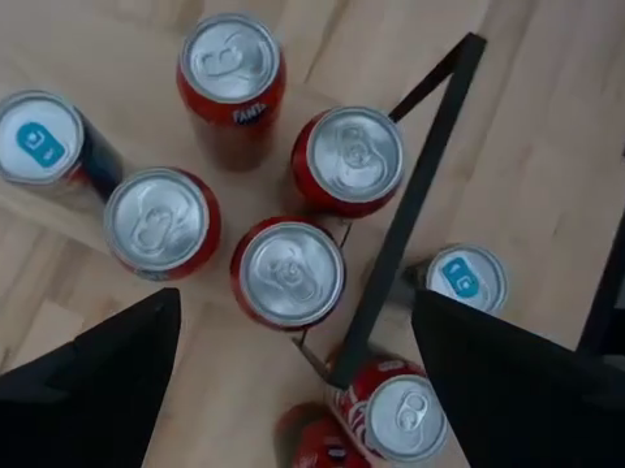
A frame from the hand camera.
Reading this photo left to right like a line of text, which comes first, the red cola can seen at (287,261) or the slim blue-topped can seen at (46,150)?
the slim blue-topped can
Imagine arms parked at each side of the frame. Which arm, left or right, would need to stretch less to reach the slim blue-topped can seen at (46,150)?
left
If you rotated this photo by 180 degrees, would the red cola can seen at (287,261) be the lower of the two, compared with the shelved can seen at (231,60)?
no
